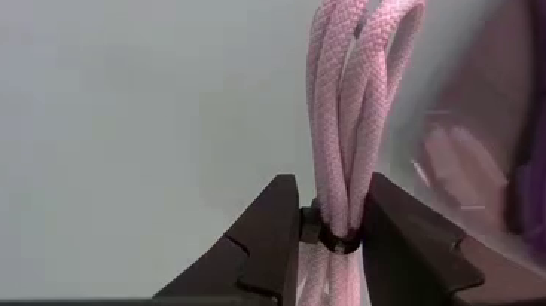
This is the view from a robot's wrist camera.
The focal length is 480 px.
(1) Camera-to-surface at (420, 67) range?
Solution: 24.0 centimeters.
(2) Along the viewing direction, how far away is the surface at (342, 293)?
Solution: 10.3 centimeters.
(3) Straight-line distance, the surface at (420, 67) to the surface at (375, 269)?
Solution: 17.2 centimeters.
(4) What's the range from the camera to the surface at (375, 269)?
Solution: 9.0 centimeters.
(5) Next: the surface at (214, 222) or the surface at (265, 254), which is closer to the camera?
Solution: The surface at (265, 254).
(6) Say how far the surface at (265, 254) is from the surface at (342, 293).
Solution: 3.9 centimeters.
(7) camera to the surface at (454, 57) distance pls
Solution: 23.9 centimeters.
